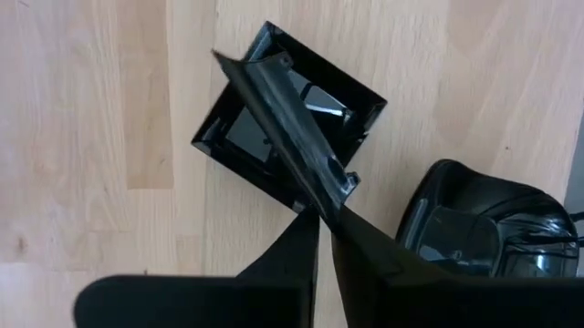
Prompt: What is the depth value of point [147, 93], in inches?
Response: 11

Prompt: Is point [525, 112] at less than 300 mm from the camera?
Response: Yes

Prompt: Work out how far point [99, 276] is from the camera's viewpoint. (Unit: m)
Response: 0.31

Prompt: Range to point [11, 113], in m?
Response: 0.29

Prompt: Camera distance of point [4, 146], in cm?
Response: 29

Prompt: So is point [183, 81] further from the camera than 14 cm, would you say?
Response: Yes

